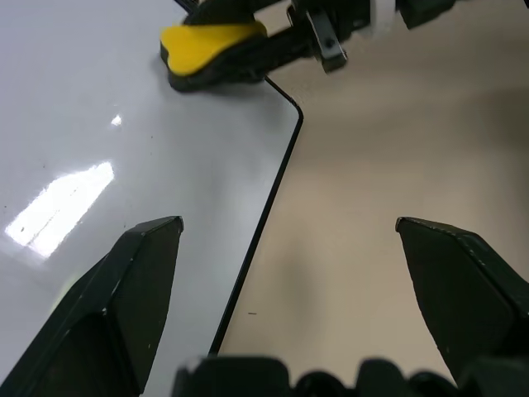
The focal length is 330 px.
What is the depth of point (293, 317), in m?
0.17
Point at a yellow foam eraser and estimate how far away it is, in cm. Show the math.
Position in the image: (192, 45)
Endpoints: (167, 53), (266, 33)
Apparent span = √((266 − 167)² + (53 − 33)²) = 101 px
True span ≈ 5.6 cm
Distance from the camera = focal length × true span / apparent span = 330 × 5.6 / 101 = 18.3 cm
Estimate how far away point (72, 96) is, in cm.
16.1
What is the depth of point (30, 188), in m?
0.14
